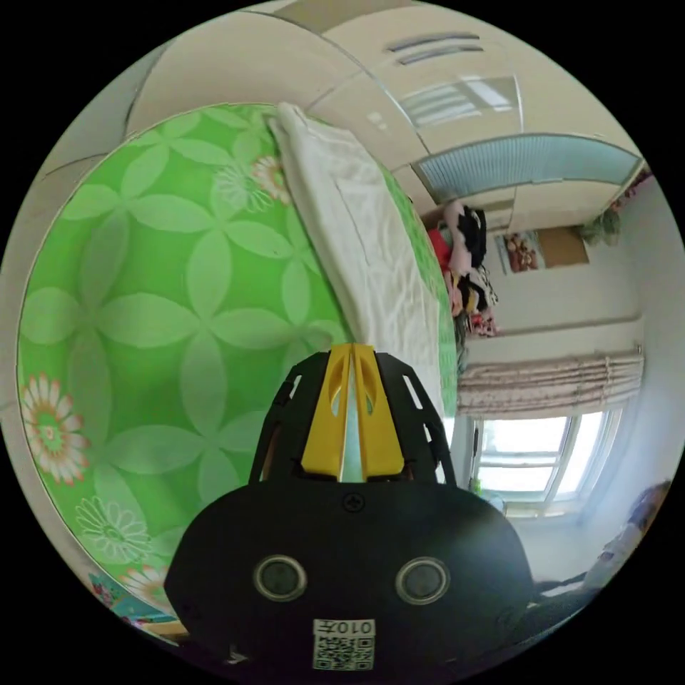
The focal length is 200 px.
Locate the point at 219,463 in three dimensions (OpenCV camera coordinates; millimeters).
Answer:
(-90, 82, 113)

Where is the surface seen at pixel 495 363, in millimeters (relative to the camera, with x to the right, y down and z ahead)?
(1756, 166, 1949)

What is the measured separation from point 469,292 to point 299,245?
6.600 ft

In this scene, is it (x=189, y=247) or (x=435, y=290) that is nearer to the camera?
(x=189, y=247)

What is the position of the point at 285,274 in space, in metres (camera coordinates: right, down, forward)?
(-0.056, -0.070, 0.177)

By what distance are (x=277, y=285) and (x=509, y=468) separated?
12.321 feet

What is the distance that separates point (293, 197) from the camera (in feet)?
0.602

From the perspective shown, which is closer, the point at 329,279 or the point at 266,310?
the point at 266,310

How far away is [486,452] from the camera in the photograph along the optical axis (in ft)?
7.806

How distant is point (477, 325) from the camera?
209.2 cm

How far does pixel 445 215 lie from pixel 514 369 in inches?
68.59

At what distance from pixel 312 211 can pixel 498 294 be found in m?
2.600

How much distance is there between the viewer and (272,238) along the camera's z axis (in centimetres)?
16.6

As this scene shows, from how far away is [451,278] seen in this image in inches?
65.47

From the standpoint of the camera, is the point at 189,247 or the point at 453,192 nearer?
the point at 189,247

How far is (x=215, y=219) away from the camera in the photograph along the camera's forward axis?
0.121 meters

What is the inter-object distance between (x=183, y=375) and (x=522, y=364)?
2634 mm

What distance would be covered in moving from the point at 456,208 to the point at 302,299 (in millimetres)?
1398

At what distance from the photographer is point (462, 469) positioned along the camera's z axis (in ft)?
7.725

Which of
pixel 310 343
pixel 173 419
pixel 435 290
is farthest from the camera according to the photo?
pixel 435 290

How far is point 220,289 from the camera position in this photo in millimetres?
129

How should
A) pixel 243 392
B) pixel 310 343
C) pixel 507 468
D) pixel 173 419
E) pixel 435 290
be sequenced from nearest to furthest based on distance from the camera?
pixel 173 419 → pixel 243 392 → pixel 310 343 → pixel 435 290 → pixel 507 468

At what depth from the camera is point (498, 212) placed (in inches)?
41.60
